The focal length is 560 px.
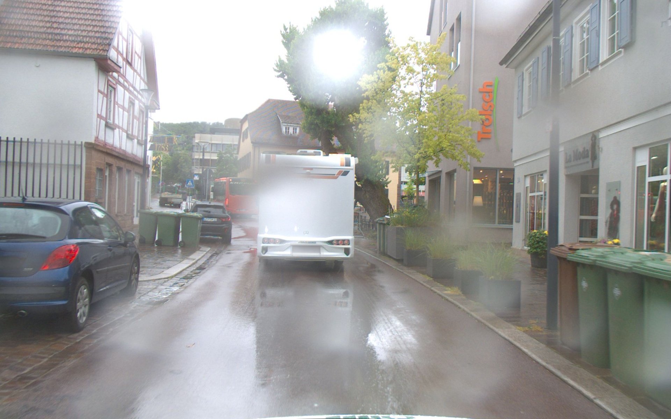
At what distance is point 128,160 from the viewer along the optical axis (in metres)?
23.2

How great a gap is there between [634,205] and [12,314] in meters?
9.96

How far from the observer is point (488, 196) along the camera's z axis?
28775 mm

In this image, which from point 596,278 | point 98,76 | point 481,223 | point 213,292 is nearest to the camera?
point 596,278

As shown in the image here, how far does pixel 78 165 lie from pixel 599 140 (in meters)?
15.5

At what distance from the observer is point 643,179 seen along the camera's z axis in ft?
33.8

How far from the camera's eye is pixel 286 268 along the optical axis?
496 inches

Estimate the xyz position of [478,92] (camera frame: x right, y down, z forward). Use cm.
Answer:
(576, -455, 2368)

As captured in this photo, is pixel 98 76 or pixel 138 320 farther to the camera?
pixel 98 76

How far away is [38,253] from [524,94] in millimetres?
15345

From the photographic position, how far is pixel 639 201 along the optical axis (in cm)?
1023

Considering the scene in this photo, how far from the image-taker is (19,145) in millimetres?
18111

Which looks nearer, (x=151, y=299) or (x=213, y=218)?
(x=151, y=299)

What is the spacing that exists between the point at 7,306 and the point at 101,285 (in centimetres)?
117

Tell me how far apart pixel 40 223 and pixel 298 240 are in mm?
6907

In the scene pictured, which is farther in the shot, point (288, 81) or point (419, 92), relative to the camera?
point (288, 81)

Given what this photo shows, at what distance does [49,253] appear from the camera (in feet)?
19.6

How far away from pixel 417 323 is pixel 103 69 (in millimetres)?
16139

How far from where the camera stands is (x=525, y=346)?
6160 millimetres

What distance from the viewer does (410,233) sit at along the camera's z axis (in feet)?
47.8

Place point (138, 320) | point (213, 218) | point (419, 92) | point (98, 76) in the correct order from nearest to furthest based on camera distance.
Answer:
point (138, 320)
point (419, 92)
point (98, 76)
point (213, 218)

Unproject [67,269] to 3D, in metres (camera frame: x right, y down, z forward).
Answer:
(-3.03, 0.67, 6.26)

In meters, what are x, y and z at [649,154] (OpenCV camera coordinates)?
(6.39, -1.01, 11.69)
